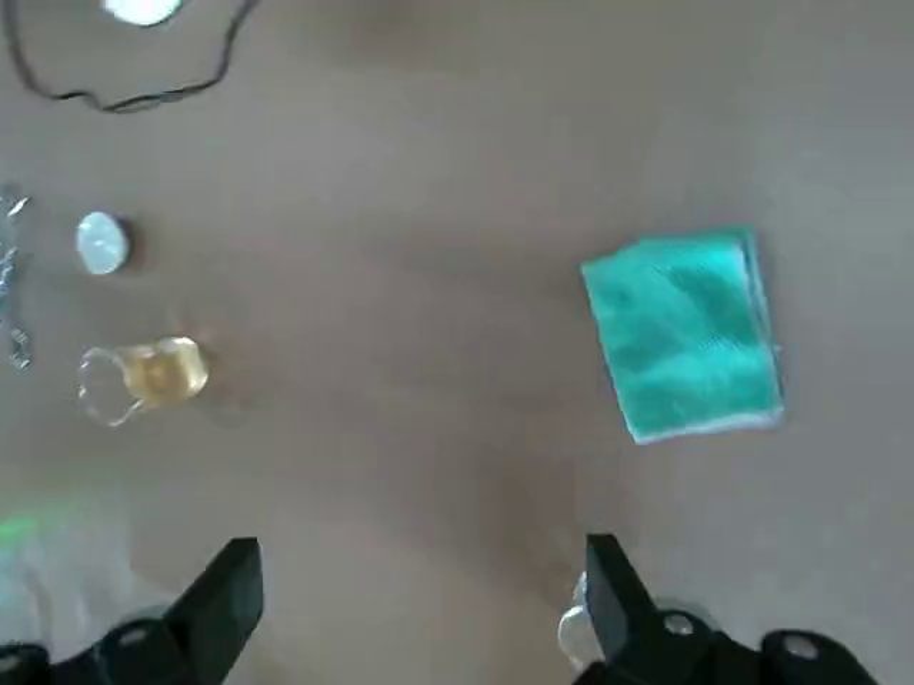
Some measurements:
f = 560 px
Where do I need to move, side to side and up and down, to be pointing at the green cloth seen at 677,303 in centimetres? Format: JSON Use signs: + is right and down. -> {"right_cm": 16.3, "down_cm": -5.6}
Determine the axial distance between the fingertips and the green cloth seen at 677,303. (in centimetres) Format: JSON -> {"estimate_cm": 24.5}
